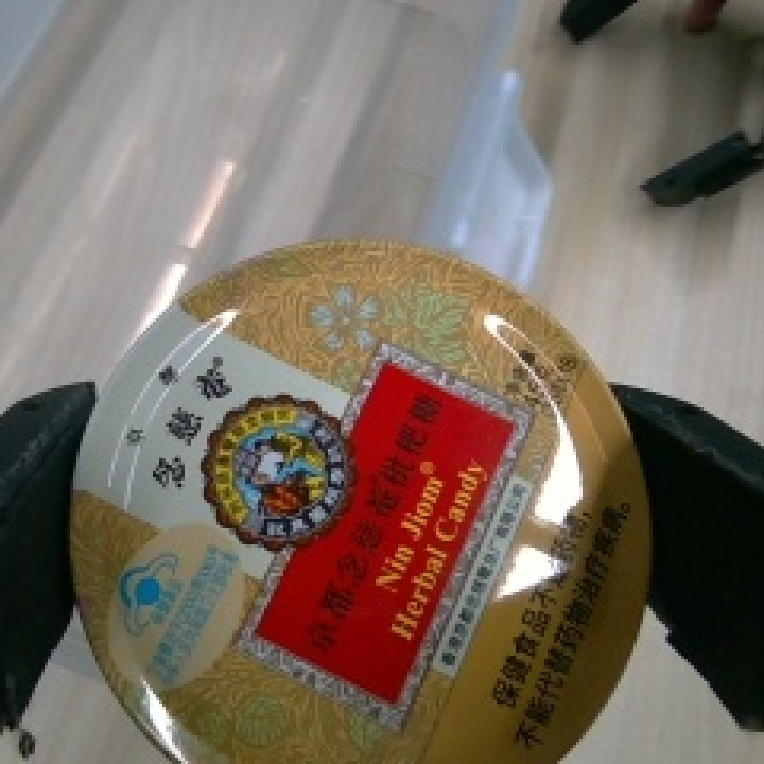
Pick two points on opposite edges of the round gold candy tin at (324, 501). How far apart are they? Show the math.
True size ≈ 6.7 cm
Endpoints: (74, 501), (644, 501)
Size in the image = 644 - 74 = 570 px
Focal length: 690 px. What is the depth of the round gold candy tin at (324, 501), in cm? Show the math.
Depth = focal length * true size / size in the image = 690 * 6.7 / 570 = 8.1 cm
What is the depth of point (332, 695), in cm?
7.7
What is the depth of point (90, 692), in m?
0.240
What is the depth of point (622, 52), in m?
0.333
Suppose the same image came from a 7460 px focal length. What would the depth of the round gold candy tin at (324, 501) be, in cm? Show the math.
Depth = focal length * true size / size in the image = 7460 * 6.7 / 570 = 87.7 cm
